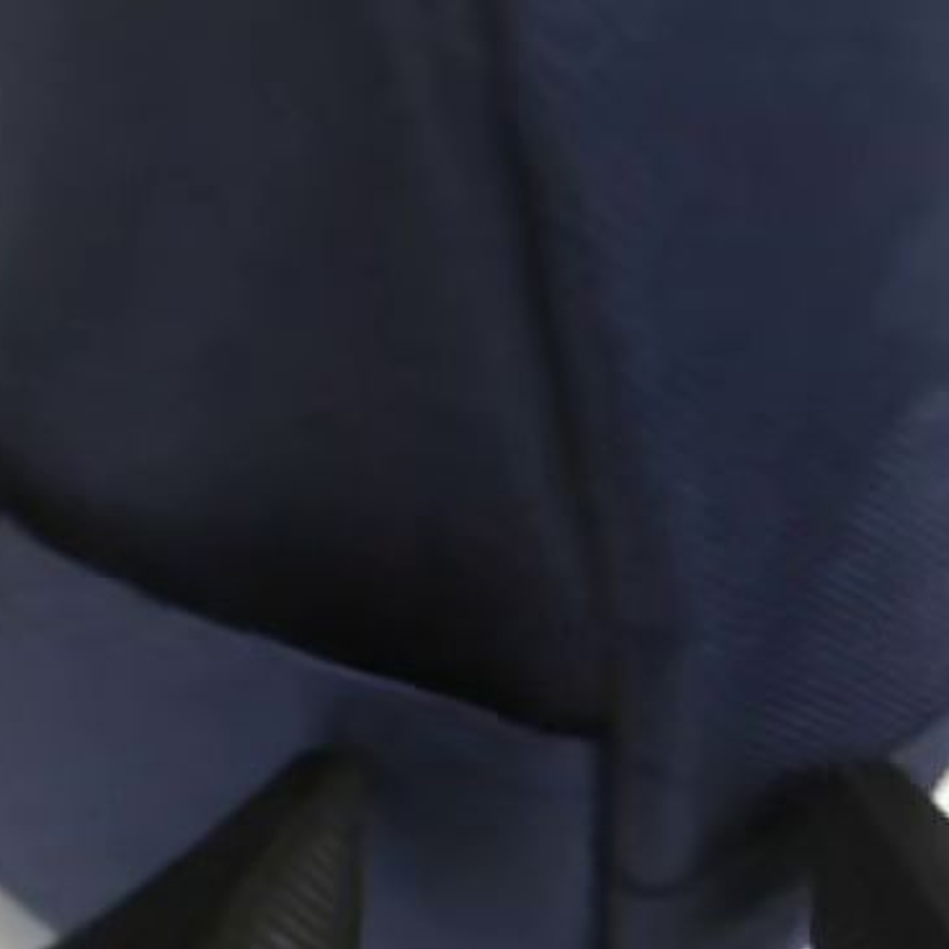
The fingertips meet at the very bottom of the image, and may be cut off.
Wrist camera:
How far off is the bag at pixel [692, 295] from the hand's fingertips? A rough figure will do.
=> About 6cm from the bag at pixel [692, 295].
